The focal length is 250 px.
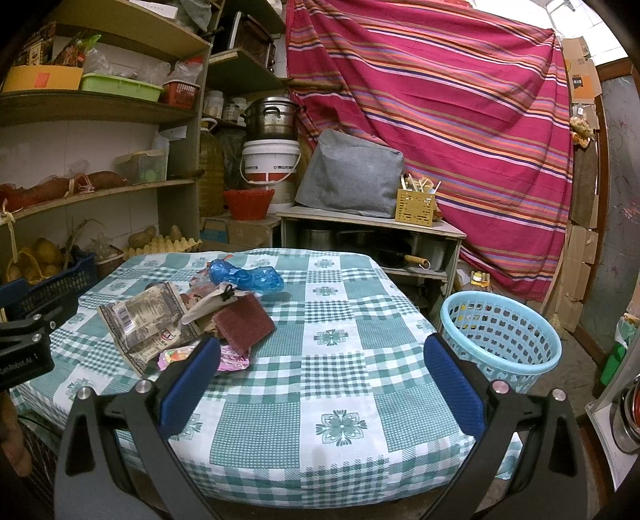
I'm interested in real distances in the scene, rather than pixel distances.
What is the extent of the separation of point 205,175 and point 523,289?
6.336 ft

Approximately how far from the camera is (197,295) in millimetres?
355

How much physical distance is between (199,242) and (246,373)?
0.834 m

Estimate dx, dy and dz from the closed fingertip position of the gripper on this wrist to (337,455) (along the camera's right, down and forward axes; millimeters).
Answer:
(13, 131, 37)

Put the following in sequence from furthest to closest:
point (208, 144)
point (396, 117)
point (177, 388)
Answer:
point (396, 117), point (208, 144), point (177, 388)

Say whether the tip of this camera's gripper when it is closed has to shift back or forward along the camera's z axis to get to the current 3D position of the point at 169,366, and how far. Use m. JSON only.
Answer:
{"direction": "back", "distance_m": 0.053}

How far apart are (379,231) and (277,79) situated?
1.001 metres

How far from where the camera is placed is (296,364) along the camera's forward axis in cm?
27.8

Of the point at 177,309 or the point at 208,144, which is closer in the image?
the point at 177,309

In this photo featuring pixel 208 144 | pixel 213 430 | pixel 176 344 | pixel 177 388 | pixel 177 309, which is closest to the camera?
pixel 177 388

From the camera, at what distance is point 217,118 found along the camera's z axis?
38.62 inches

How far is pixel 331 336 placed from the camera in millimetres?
339

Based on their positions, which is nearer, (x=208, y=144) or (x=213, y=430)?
(x=213, y=430)

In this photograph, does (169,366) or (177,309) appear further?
(177,309)

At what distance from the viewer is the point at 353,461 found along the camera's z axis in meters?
0.160

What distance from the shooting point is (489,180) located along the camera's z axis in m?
1.044

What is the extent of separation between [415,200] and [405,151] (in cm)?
39.7

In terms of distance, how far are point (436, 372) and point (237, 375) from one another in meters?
0.235

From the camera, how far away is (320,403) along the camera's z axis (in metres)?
0.222

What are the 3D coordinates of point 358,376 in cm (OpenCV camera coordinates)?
(4.4, 13.3, 26.5)

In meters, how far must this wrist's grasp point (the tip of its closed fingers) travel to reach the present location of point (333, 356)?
0.189

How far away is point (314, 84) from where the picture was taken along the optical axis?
1.133m

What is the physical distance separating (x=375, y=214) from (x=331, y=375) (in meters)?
0.832

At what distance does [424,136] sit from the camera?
106.0cm

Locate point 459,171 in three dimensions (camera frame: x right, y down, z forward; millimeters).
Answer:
(720, -473, 1071)

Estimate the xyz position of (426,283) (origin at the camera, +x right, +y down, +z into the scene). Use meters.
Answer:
(0.530, 0.107, 1.161)

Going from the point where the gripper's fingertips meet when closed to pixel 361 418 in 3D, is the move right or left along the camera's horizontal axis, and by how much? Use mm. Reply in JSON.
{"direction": "right", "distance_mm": 39}
